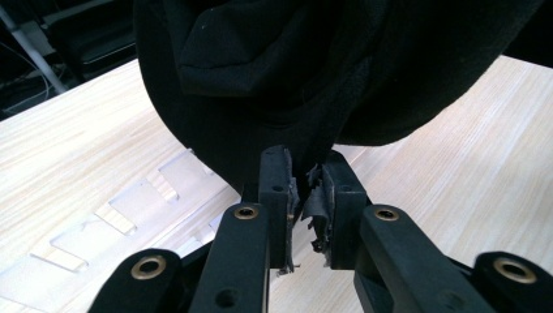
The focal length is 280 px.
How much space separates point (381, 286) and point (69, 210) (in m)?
0.298

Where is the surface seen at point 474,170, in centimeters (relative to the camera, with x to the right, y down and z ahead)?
(18.9, 1.4, 26.6)

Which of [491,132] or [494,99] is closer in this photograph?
[491,132]

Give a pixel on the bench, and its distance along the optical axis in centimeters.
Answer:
(457, 150), 28.4 centimeters

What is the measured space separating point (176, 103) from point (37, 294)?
15.3 centimetres

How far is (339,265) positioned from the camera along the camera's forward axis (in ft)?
0.267

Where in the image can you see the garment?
[313, 72]

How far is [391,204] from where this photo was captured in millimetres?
249

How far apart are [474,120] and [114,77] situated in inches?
18.85

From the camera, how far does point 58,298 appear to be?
7.71 inches

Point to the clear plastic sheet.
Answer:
(123, 215)

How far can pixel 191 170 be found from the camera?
0.228 m

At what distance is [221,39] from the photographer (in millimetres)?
141

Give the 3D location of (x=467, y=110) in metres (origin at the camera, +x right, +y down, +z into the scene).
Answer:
(0.221, -0.053, 0.322)

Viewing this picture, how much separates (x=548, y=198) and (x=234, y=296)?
310 mm

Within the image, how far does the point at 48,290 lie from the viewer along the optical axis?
0.613 feet

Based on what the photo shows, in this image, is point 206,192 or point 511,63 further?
point 511,63

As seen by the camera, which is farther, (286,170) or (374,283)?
(286,170)

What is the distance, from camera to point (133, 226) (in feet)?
0.705

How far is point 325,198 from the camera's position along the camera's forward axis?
0.292ft
